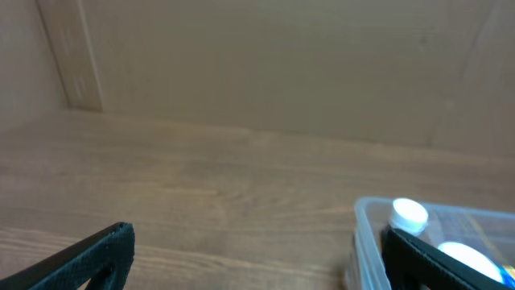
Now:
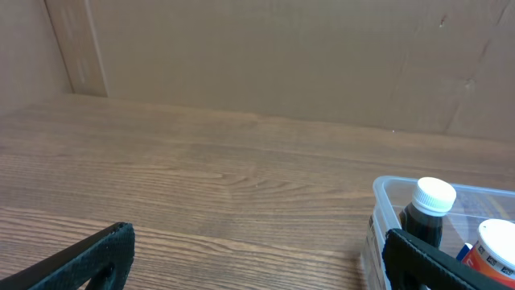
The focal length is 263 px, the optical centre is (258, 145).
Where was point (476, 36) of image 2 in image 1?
[454, 57]
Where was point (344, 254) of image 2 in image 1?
[330, 269]
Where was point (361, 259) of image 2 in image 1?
[346, 274]
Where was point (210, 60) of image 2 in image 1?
[204, 78]
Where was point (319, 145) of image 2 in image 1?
[309, 160]
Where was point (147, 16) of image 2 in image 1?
[144, 36]
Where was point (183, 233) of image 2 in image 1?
[181, 251]
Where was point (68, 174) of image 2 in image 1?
[69, 193]
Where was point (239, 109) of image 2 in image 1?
[233, 124]
